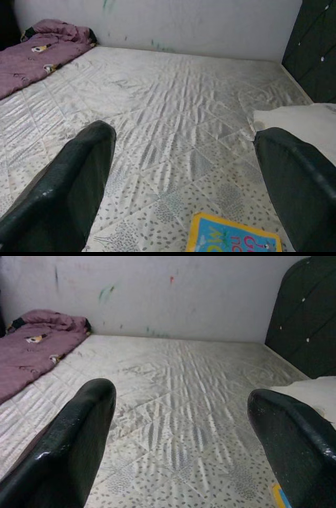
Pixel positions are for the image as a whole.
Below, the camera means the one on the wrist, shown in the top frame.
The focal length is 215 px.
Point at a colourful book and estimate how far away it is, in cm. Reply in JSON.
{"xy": [233, 235], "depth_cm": 46.3}
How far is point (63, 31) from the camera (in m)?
1.452
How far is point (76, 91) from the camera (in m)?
0.963
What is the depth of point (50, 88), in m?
0.983
